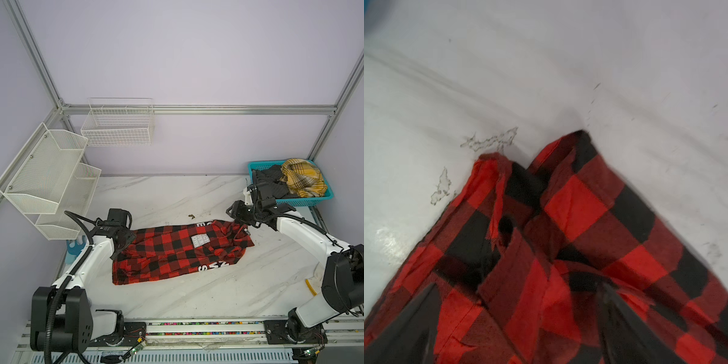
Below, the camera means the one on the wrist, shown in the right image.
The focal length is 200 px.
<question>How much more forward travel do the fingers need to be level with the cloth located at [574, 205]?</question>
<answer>About 3.0 in</answer>
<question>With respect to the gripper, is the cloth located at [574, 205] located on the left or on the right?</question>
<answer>Right</answer>
